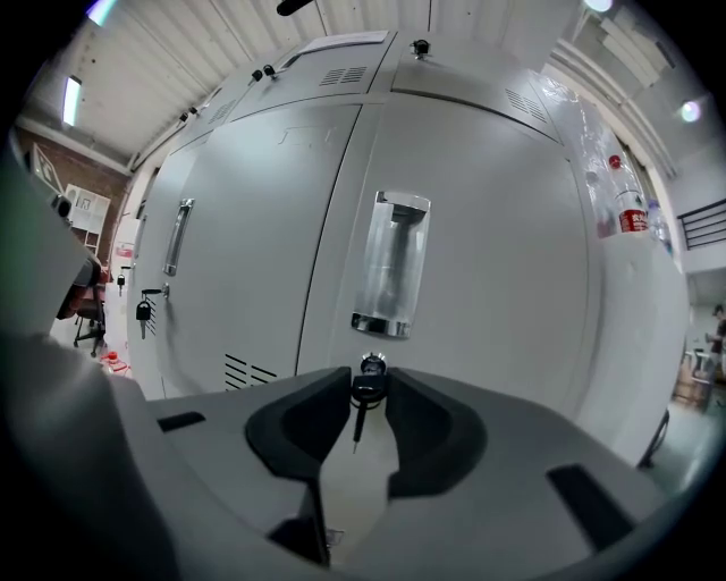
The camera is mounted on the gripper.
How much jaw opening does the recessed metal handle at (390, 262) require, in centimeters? approximately 4.6 cm
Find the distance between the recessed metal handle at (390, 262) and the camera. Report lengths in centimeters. approximately 13.2 cm
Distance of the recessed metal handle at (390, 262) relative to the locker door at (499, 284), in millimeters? approximately 94 mm
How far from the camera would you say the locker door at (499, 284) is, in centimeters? approximately 12.2 cm
